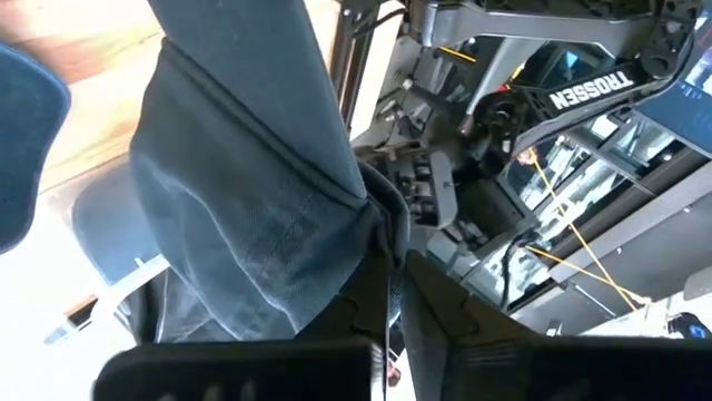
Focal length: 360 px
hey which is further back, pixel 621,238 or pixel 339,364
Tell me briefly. Between pixel 621,238 and pixel 339,364, the object deeper in the scene is pixel 621,238.
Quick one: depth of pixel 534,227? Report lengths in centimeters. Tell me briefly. Pixel 534,227 is at a depth of 33.6cm.
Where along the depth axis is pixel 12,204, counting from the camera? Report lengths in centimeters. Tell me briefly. The range from the camera to pixel 12,204 is 29.0cm.
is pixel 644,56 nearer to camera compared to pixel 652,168 Yes
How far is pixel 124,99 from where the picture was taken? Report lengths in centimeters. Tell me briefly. The depth of pixel 124,99 is 34.7cm.
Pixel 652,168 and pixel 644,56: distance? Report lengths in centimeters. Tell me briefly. Going straight from pixel 652,168 to pixel 644,56 covers 361.1cm.
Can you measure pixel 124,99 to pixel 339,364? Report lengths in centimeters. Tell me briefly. The vector from pixel 124,99 to pixel 339,364 has a length of 40.5cm.
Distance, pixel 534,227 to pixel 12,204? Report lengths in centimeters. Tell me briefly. A string stretched from pixel 534,227 to pixel 12,204 would measure 45.0cm.
